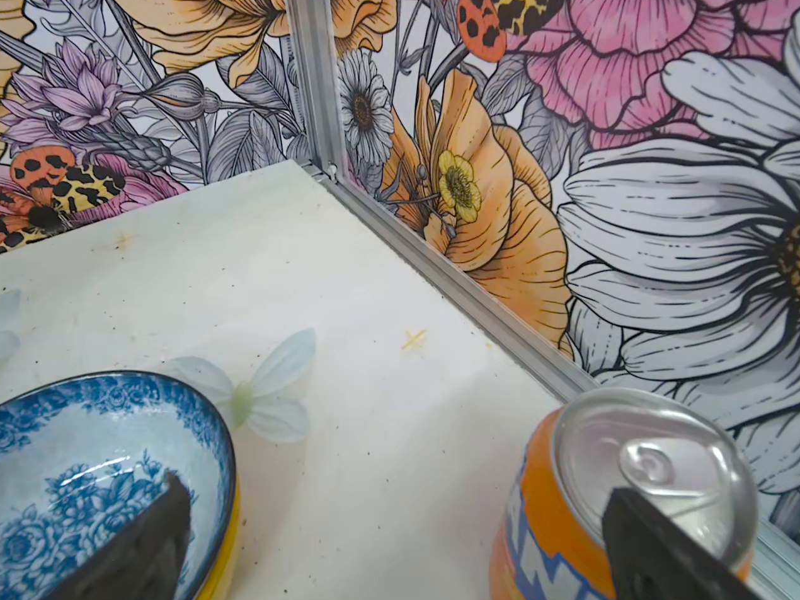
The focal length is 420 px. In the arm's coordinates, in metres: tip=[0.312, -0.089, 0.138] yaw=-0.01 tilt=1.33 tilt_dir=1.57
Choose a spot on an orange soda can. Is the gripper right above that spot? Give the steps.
Orange soda can: pixel (558, 531)
Where the gripper would land: below the image
Gap right in the image ≈ 0.046 m
Gap up in the image ≈ 0.007 m
Image right, in the arm's axes = (cos(yaw), sin(yaw)) = (cos(-0.01), sin(-0.01)) = (1.000, -0.010)
Image up, in the arm's axes = (-sin(yaw), cos(yaw)) = (0.010, 1.000)
Move = gap right × image right + gap up × image up = 0.046 × (1.000, -0.010) + 0.007 × (0.010, 1.000) = (0.046, 0.007) m
Target = tip + move = (0.312, -0.089) + (0.046, 0.007) = (0.358, -0.082) m
Length of the move = √(0.046² + 0.007²) = 0.047 m
Lined up (within 0.02 m)? 0.047 ≥ 0.02, so no
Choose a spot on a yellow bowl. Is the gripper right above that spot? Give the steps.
Yellow bowl: pixel (224, 558)
Where the gripper would land: below the image
Gap right in the image ≈ -0.063 m
Gap up in the image ≈ 0.015 m
Image right, in the arm's axes = (cos(yaw), sin(yaw)) = (cos(-0.01), sin(-0.01)) = (1.000, -0.010)
Image up, in the arm's axes = (-sin(yaw), cos(yaw)) = (0.010, 1.000)
Move = gap right × image right + gap up × image up = -0.063 × (1.000, -0.010) + 0.015 × (0.010, 1.000) = (-0.063, 0.016) m
Target = tip + move = (0.312, -0.089) + (-0.063, 0.016) = (0.249, -0.073) m
Length of the move = √((-0.063)² + 0.016²) = 0.065 m
Lined up (within 0.02 m)? 0.065 ≥ 0.02, so no
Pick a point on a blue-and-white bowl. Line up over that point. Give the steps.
Blue-and-white bowl: pixel (21, 500)
Where the gripper would land: below the image
Gap right in the image ≈ -0.160 m
Gap up in the image ≈ 0.040 m
Image right, in the arm's axes = (cos(yaw), sin(yaw)) = (cos(-0.01), sin(-0.01)) = (1.000, -0.010)
Image up, in the arm's axes = (-sin(yaw), cos(yaw)) = (0.010, 1.000)
Move = gap right × image right + gap up × image up = -0.160 × (1.000, -0.010) + 0.040 × (0.010, 1.000) = (-0.160, 0.042) m
Target = tip + move = (0.312, -0.089) + (-0.160, 0.042) = (0.152, -0.047) m
Length of the move = √((-0.160)² + 0.042²) = 0.165 m
Lined up before the move (within 0.02 m)? 0.165 ≥ 0.02, so no
